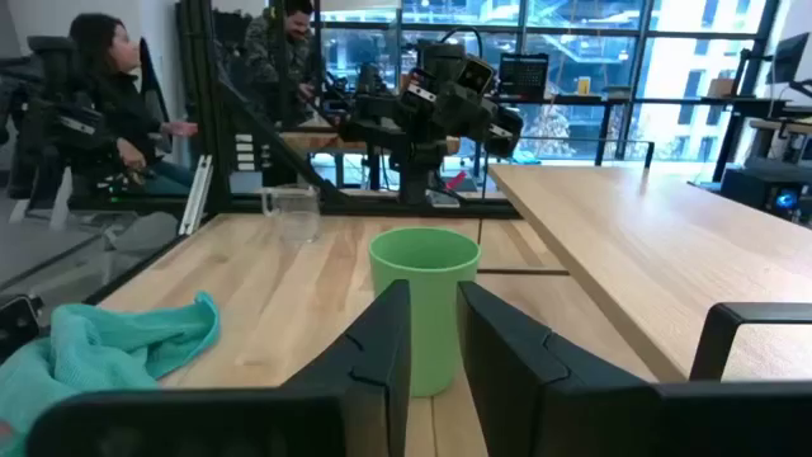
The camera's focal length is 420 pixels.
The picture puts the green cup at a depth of 15in.
